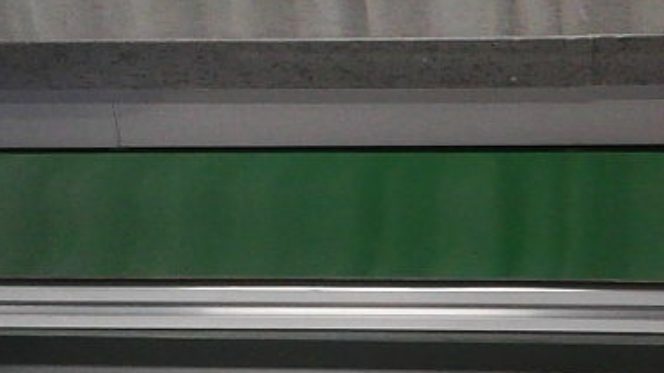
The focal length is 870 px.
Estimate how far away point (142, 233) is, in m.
0.40
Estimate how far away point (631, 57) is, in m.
0.64
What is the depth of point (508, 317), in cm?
36.4
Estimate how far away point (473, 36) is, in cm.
64.6
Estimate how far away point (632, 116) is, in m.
0.68
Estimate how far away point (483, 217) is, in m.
0.41
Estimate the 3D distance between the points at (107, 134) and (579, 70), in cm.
38.1
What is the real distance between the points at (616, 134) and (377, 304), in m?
0.38
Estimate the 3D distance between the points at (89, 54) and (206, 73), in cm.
9.1
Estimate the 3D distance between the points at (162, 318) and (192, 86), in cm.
35.1
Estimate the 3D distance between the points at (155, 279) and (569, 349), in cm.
19.8
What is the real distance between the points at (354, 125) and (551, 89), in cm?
15.8
